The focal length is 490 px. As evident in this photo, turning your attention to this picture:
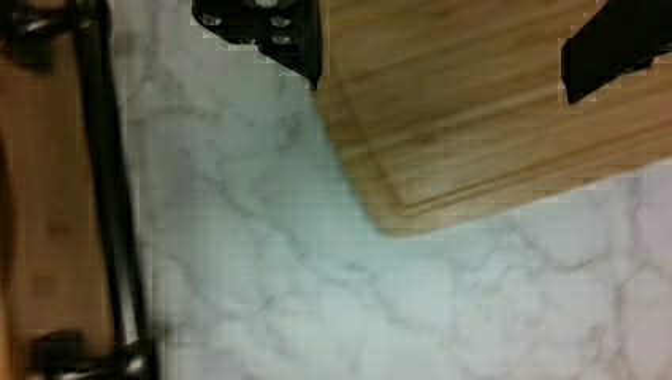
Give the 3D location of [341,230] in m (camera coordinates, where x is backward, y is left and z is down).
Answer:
(-0.372, 0.001, 0.034)

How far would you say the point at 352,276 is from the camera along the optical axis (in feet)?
1.206

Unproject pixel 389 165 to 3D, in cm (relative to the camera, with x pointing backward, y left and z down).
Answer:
(-35.8, -3.4, -1.4)

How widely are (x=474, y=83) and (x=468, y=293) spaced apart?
15.5 centimetres

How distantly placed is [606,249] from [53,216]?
37.9cm

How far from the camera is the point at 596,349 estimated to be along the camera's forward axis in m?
0.347

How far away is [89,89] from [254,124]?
121mm

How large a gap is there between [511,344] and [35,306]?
0.310m

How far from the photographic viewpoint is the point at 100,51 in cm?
30.9

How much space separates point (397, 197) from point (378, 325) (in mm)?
96

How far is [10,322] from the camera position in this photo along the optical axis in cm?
25.9

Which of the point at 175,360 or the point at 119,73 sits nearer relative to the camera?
the point at 175,360

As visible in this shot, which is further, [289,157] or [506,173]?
[289,157]

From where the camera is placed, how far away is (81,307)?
325 millimetres

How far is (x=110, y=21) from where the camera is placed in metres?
0.320

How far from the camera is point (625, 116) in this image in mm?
350

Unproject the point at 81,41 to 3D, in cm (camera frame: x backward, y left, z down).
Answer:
(-30.7, 16.4, -9.0)

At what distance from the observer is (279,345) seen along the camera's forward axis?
14.47 inches

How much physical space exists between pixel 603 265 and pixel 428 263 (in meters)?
0.123

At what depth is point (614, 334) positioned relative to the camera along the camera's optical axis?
347 mm

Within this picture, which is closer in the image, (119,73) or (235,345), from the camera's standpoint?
(235,345)
